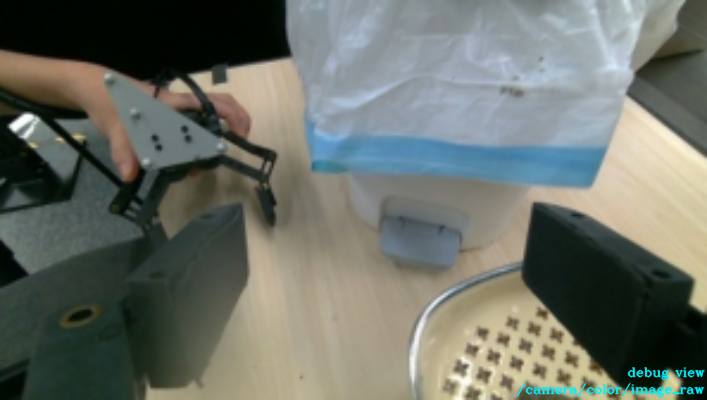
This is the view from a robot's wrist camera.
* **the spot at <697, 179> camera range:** 39.2 cm
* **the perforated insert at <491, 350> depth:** 18.7 cm
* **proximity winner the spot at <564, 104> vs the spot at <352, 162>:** the spot at <564, 104>
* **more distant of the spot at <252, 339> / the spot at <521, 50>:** the spot at <252, 339>
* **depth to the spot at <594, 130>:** 15.2 cm
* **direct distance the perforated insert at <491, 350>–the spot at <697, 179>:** 38.0 cm
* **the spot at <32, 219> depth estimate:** 118.2 cm
